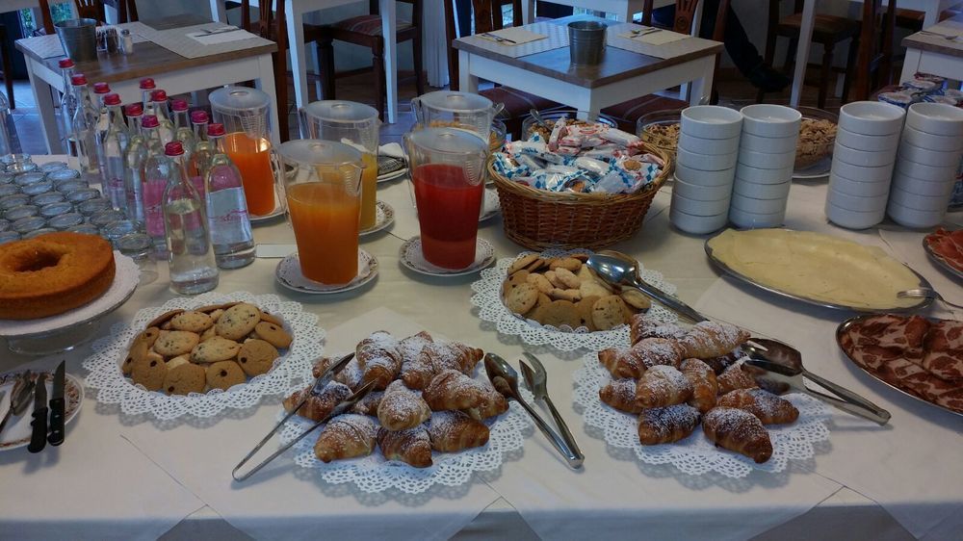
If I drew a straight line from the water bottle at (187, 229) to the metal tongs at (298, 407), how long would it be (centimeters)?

47.1

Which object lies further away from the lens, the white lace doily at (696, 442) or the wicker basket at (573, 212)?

wicker basket

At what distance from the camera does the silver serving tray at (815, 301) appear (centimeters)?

209.6

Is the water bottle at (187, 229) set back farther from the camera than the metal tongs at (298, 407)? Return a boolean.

true

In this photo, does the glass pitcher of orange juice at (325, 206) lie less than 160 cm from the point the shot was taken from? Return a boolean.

false

